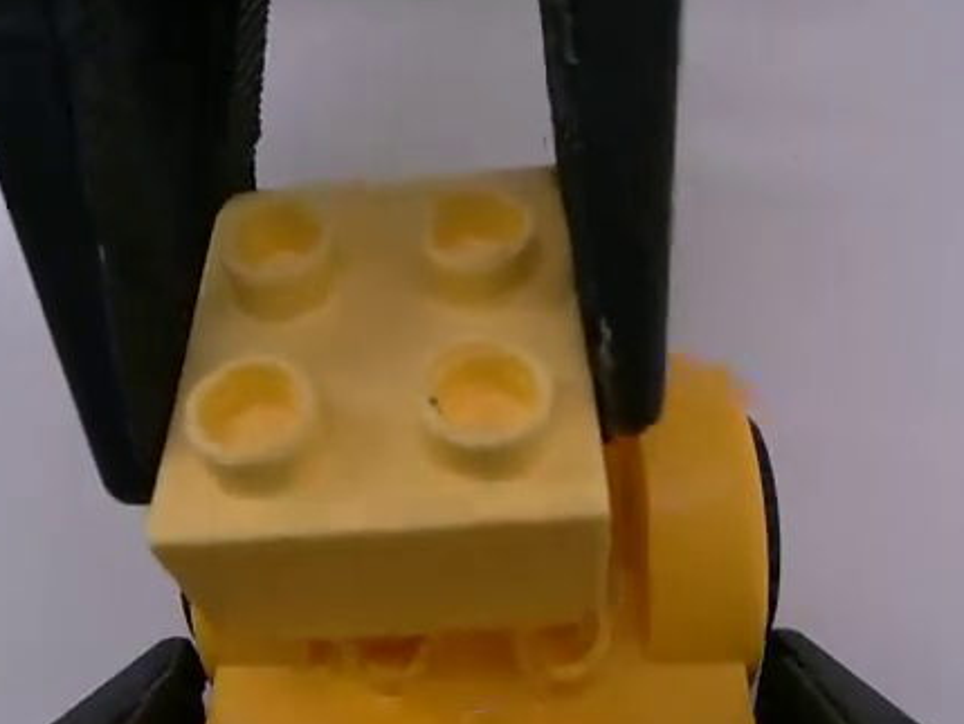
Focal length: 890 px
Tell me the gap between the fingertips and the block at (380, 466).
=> around 42 millimetres
